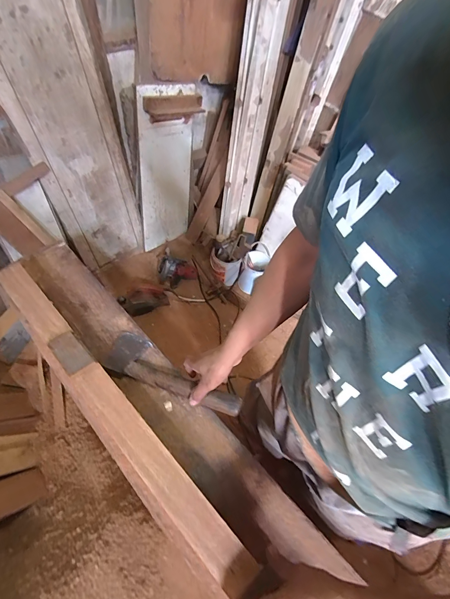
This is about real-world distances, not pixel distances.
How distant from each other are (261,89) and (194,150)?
61.3 cm

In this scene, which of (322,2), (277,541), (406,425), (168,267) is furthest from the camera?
(168,267)

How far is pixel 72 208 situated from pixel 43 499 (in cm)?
118.9

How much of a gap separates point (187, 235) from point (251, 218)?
47.5 centimetres

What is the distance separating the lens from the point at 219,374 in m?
0.58

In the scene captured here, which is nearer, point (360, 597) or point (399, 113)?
point (399, 113)

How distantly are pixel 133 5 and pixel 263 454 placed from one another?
1925 millimetres

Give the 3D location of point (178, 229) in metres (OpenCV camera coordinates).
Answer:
(-0.314, -0.477, 2.020)

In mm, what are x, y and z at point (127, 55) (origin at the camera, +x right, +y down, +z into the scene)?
(-439, -1104, 1339)

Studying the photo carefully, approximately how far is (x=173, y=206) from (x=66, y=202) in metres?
0.66

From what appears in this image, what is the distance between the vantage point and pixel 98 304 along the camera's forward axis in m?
0.76

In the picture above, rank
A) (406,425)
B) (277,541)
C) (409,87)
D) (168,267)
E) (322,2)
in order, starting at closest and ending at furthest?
(409,87) → (406,425) → (277,541) → (322,2) → (168,267)

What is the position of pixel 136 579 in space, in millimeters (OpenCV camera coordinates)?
(-197, 620, 655)

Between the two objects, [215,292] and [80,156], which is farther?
[215,292]

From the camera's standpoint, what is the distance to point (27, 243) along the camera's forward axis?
1.30 m

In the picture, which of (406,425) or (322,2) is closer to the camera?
(406,425)

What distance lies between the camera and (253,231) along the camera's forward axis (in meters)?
1.76

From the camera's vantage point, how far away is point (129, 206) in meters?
1.67

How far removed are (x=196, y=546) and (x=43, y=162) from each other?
1421 millimetres

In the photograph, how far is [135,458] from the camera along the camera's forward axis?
0.48m

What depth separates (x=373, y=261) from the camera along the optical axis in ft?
0.72

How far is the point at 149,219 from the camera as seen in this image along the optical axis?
1.75 meters

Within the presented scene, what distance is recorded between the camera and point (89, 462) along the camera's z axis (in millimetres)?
917
